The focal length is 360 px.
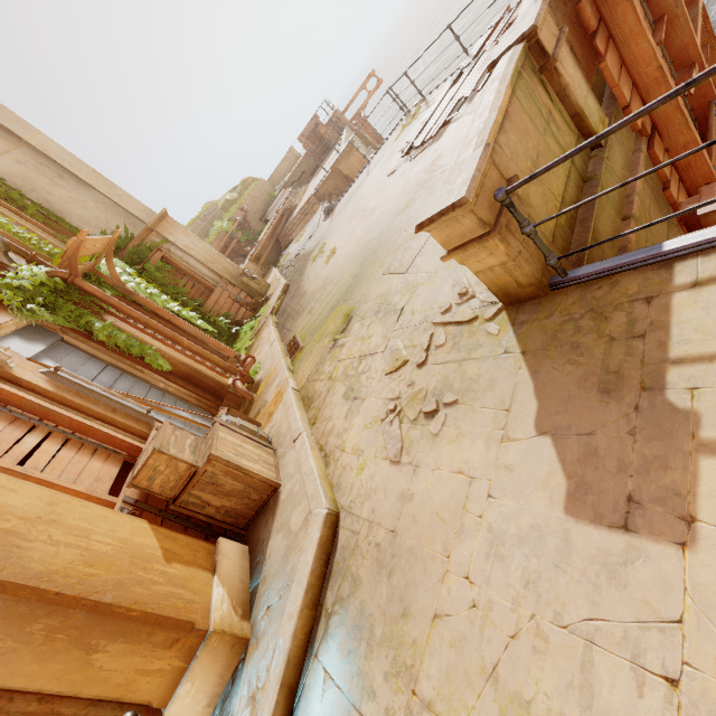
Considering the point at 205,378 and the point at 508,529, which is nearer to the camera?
the point at 508,529

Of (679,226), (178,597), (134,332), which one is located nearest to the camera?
(178,597)

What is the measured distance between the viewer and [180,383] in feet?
24.7

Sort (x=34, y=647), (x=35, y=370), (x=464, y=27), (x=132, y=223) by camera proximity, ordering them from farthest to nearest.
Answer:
(x=464, y=27) → (x=132, y=223) → (x=35, y=370) → (x=34, y=647)

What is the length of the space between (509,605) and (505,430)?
109cm

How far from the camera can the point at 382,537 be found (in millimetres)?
3002

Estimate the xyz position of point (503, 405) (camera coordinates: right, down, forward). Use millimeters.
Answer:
(1131, 368, 2773)

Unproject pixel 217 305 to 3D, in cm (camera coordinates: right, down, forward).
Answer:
(-507, -188, 1294)

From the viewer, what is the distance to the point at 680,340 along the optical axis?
2066 millimetres

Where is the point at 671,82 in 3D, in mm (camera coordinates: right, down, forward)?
(3770, -3313, 4301)

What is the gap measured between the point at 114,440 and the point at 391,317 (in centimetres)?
421

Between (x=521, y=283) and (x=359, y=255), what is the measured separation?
17.5 ft

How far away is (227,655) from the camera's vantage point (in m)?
3.27

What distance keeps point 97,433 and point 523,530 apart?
17.4ft

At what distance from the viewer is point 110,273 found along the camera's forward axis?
30.4ft

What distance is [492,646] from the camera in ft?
6.46

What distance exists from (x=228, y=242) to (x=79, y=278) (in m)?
15.1

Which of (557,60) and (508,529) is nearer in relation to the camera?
(508,529)

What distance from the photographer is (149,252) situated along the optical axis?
473 inches

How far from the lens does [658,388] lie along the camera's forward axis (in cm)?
202

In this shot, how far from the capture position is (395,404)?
3.83 metres

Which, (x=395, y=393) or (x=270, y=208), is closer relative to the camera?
(x=395, y=393)

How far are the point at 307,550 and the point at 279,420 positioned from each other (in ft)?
8.90
